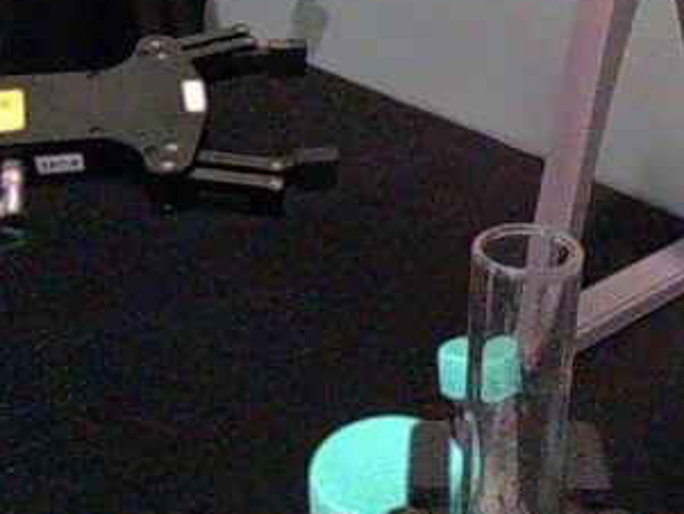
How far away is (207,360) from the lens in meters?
0.450

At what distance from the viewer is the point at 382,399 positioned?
0.410 meters

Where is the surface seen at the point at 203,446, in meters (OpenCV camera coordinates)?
(-0.056, 0.079, 0.395)

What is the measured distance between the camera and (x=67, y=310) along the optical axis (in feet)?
1.649

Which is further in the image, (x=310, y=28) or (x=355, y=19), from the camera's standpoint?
(x=310, y=28)

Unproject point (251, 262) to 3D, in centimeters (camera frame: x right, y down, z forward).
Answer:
(-5.1, 0.2, 52.9)

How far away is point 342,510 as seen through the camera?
188mm

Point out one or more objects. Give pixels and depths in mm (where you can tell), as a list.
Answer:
- tube (521, 392): 133 mm
- table (271, 151)

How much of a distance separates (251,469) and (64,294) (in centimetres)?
19.1

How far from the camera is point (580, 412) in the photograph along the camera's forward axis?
15.36 inches

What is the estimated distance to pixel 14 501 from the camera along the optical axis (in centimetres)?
37.9

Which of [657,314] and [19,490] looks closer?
[19,490]

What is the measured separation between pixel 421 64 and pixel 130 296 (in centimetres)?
32.7

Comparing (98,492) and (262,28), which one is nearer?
(98,492)

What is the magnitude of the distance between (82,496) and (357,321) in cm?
15.4

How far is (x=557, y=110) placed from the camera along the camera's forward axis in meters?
0.378

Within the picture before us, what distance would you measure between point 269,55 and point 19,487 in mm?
205

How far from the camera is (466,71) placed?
2.211 ft
